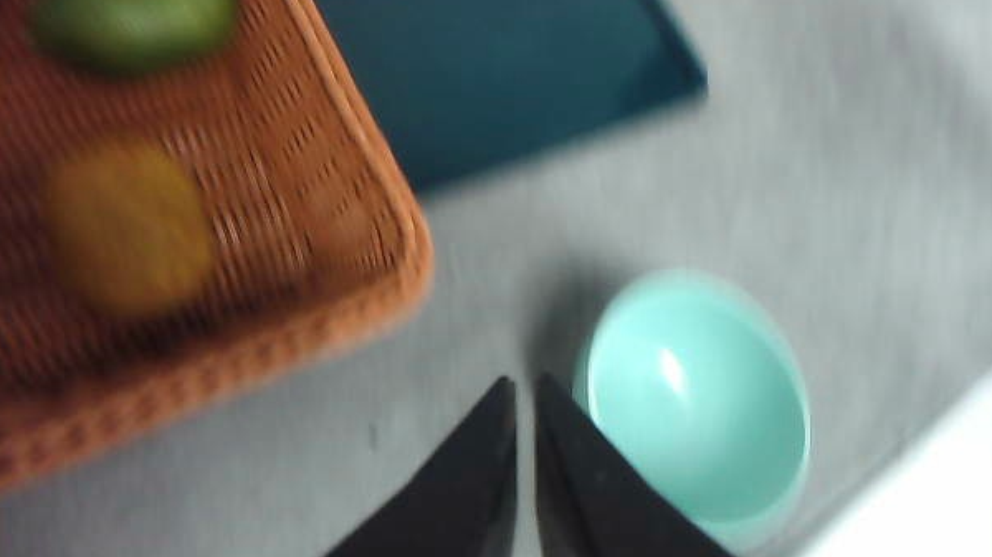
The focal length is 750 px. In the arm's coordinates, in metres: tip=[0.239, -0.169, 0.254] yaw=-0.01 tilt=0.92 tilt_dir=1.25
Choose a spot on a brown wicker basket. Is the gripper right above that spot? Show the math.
Brown wicker basket: pixel (313, 212)
Where the gripper would land: (325, 541)
Error right in the image ≈ -0.026 m
Error up in the image ≈ 0.135 m
Image right, in the arm's axes = (cos(yaw), sin(yaw)) = (cos(-0.01), sin(-0.01)) = (1.000, -0.010)
Image up, in the arm's axes = (-sin(yaw), cos(yaw)) = (0.010, 1.000)
Move = error right × image right + error up × image up = -0.026 × (1.000, -0.010) + 0.135 × (0.010, 1.000) = (-0.025, 0.135) m
Target = tip + move = (0.239, -0.169) + (-0.025, 0.135) = (0.214, -0.034) m
Distance to move = √((-0.025)² + 0.135²) = 0.137 m
Lined up (within 0.02 m)? 0.137 ≥ 0.02, so no
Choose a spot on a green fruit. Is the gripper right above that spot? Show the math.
Green fruit: pixel (134, 10)
Where the gripper would land: (325, 541)
Error right in the image ≈ -0.110 m
Error up in the image ≈ 0.191 m
Image right, in the arm's axes = (cos(yaw), sin(yaw)) = (cos(-0.01), sin(-0.01)) = (1.000, -0.010)
Image up, in the arm's axes = (-sin(yaw), cos(yaw)) = (0.010, 1.000)
Move = error right × image right + error up × image up = -0.110 × (1.000, -0.010) + 0.191 × (0.010, 1.000) = (-0.108, 0.192) m
Target = tip + move = (0.239, -0.169) + (-0.108, 0.192) = (0.131, 0.023) m
Distance to move = √((-0.108)² + 0.192²) = 0.220 m
Lined up (within 0.02 m)? 0.220 ≥ 0.02, so no
